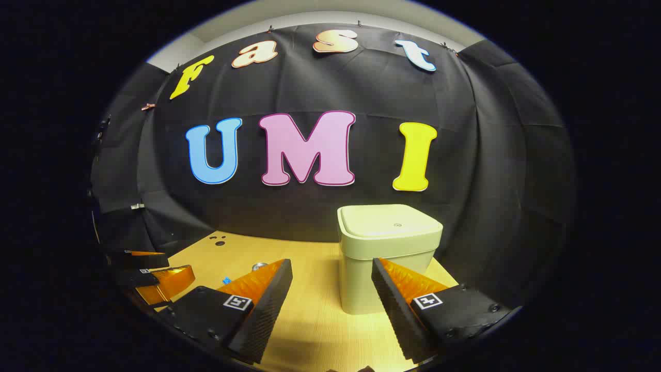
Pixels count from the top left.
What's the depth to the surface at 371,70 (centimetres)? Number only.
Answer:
46.4
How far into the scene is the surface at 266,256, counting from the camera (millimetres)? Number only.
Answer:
636
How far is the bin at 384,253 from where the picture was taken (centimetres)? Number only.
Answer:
25.0
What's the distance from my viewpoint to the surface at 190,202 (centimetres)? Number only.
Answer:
63.1
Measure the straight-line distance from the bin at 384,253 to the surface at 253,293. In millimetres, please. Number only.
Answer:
226
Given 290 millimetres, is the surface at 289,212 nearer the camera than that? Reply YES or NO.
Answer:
NO
